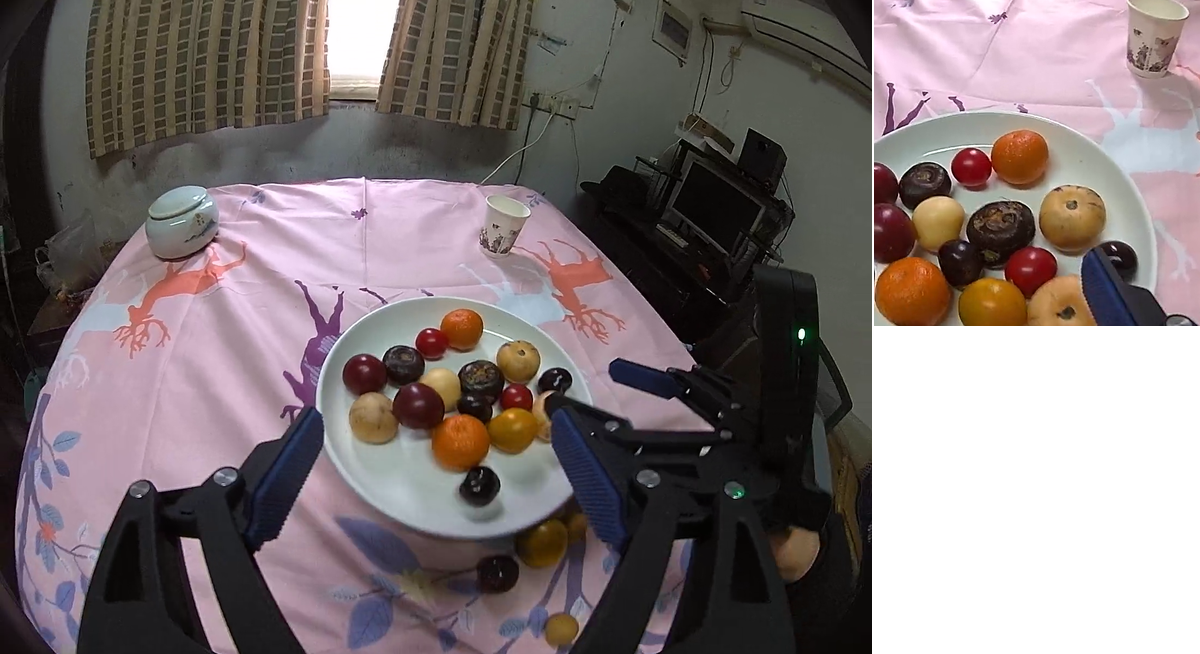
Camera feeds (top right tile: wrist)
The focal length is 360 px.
Guess how far the pink tablecloth at [1043, 57] is from the lens. Report lengths in metres. A rough figure will do. Reply in plain English.
Answer:
That's 0.43 m.
Roughly how far is the spot at pixel [1186, 266] from the pink tablecloth at [1043, 57] in the actual scene, in metres? A rough figure will do. Reply in plain English.
Answer:
That's roughly 0.30 m.
The spot at pixel [1020, 313] is how far from the camera, in metres? A rough figure will do. Reply in plain English.
Answer:
0.19 m from the camera.
Checking: how far is the spot at pixel [1137, 310] from the spot at pixel [991, 268], in metres? A rough figure will do. Reply in plain English.
Answer:
0.16 m
Quick one: depth of the spot at pixel [1148, 260], in metres? A rough figure will do. Reply in plain English.
Answer:
0.21 m or so.
So which is further, the spot at pixel [1137, 310] or the spot at pixel [1148, 189]? Reply in plain English.
Answer:
The more distant is the spot at pixel [1148, 189].
Find the depth of the spot at pixel [1186, 266]. Report lengths in metres. A rough figure will do. Reply in plain English.
Answer:
Maybe 0.23 m.
Along the viewing direction, how far away is the spot at pixel [1032, 110], in metres? A rough figure will do. Reply in plain English.
Answer:
Depth: 0.36 m.
